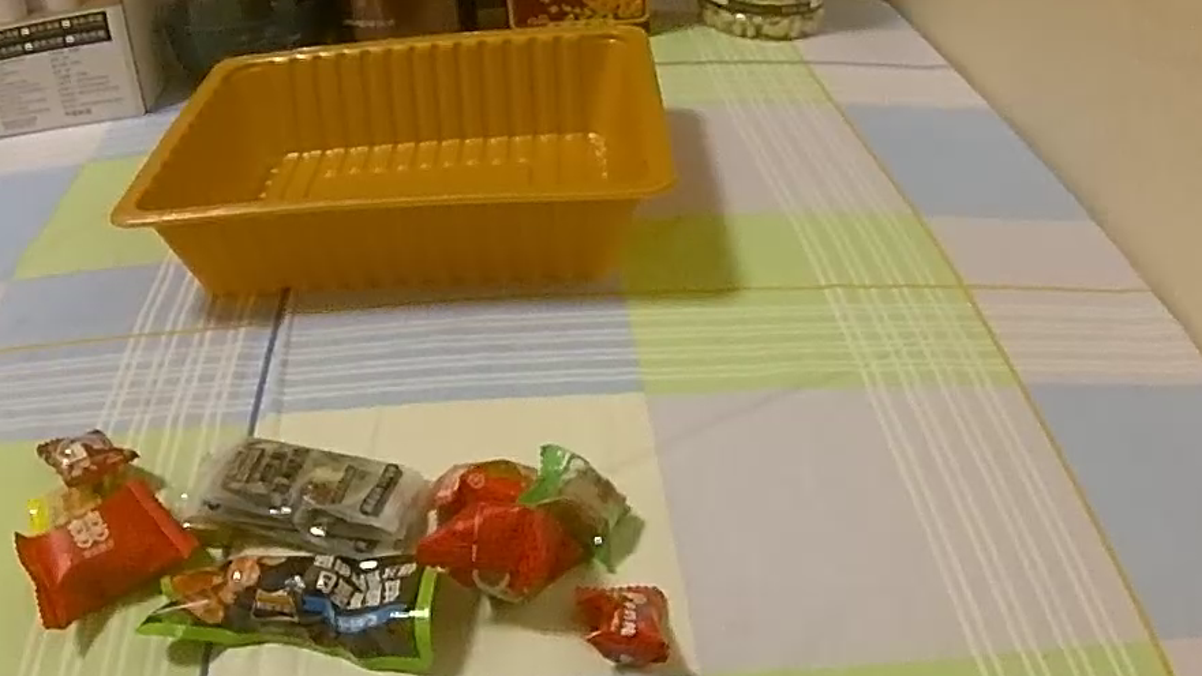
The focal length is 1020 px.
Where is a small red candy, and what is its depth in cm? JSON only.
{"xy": [628, 618], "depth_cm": 32.6}
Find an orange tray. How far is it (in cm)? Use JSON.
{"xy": [491, 156], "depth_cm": 59.3}
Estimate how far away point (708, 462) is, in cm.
40.1
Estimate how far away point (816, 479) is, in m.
0.392
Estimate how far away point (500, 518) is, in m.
0.329
